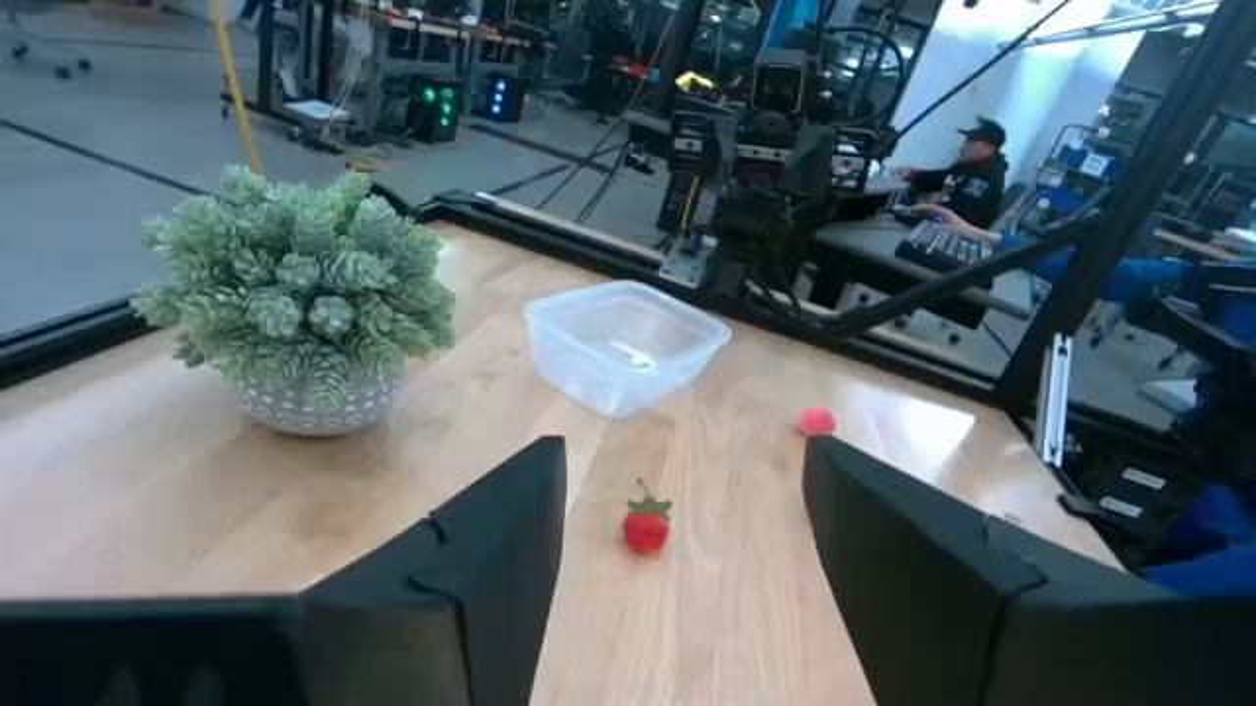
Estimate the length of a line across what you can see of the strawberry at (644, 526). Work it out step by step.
Actual size: about 3.6 cm
Opposite edges: (634, 552), (656, 499)
Size in pixels = sqrt((656 - 634)^2 + (552 - 499)^2) = 57 px
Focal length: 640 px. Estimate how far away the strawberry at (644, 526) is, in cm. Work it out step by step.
Distance from the camera = focal length * actual size / size in pixels = 640 * 3.6 / 57 = 40.4 cm
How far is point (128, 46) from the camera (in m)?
4.329
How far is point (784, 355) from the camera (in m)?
0.700
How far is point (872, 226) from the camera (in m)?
1.212
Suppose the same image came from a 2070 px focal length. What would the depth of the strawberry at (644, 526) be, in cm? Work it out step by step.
Distance from the camera = focal length * actual size / size in pixels = 2070 * 3.6 / 57 = 130.7 cm
